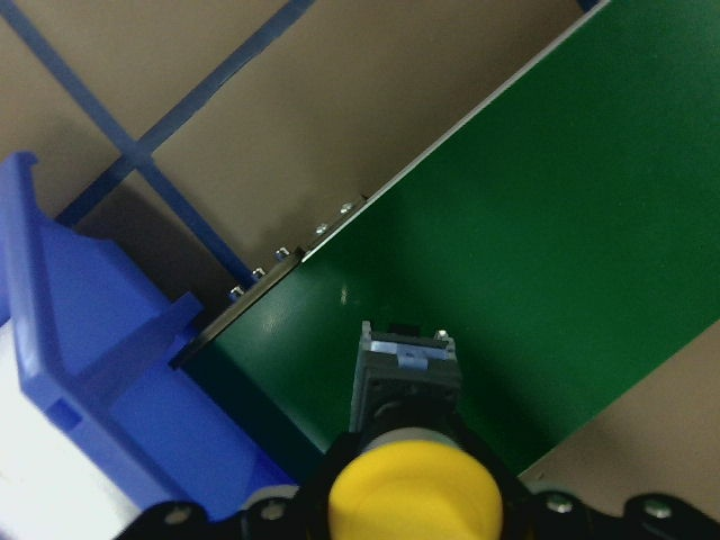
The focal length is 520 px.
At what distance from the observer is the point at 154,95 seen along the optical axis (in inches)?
11.22

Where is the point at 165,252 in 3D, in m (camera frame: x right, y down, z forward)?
(-0.114, -0.011, 0.301)

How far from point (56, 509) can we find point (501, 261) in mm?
284

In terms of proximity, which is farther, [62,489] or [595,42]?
[62,489]

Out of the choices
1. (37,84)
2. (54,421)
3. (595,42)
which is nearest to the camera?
(54,421)

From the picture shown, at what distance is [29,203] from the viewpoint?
22.6cm

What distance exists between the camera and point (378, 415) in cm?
15.1

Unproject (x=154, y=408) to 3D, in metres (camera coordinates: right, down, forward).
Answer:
(-0.081, 0.053, 0.203)

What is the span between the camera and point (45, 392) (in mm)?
170

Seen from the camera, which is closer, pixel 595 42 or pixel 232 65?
pixel 595 42

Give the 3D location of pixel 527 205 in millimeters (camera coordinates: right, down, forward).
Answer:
(74, -30, 235)

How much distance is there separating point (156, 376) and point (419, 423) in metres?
0.132

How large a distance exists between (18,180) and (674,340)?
1.011ft

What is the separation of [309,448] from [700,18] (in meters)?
0.258

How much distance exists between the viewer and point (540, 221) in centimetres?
23.6

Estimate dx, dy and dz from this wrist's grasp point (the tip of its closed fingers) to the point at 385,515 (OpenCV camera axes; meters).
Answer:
(-0.008, -0.005, -0.048)

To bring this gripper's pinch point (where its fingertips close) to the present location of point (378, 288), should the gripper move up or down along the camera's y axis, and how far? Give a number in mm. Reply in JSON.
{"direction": "up", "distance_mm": 50}

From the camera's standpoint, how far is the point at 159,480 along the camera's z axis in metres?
0.177

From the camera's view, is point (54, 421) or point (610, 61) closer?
point (54, 421)

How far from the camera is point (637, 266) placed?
0.240 m

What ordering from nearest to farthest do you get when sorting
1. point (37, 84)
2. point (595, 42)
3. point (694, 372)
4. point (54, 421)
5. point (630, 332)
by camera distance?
point (54, 421) < point (595, 42) < point (630, 332) < point (37, 84) < point (694, 372)

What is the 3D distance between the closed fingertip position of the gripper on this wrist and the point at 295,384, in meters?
0.096

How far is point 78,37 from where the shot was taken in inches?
10.96

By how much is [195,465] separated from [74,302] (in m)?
0.083

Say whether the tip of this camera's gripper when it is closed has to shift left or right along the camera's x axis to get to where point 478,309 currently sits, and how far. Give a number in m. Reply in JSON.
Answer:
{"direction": "right", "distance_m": 0.041}

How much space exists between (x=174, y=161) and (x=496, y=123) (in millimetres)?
176

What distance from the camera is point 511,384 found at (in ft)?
0.814
